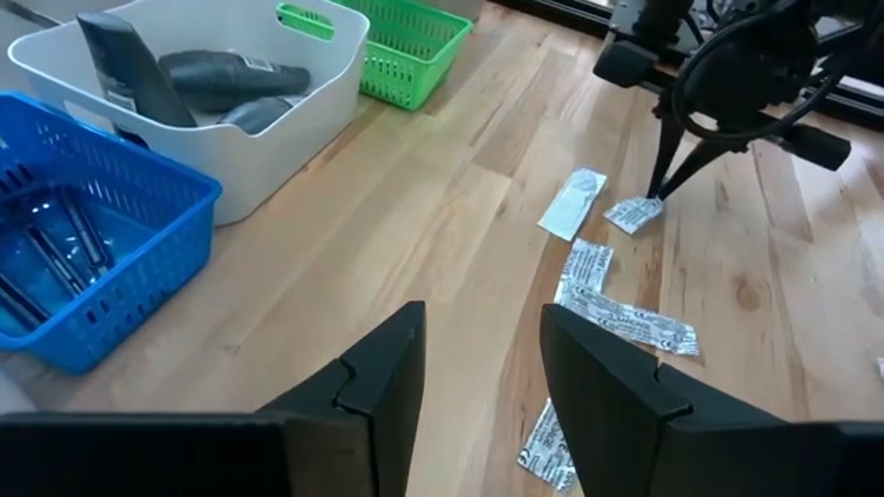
1. If you had to point to where the white bin @ 276,131 isn't, would you point right or left of centre? Answer in JSON.
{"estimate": "right"}
2. Which half of the photo would a careless crop have to discard to lose the part of the blue basket @ 95,249, left or right? Answer in JSON.
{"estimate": "left"}
3. If the blue basket @ 95,249 were pushed a little toward the left edge of the frame, would it get farther from the centre? Answer in JSON.
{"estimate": "yes"}
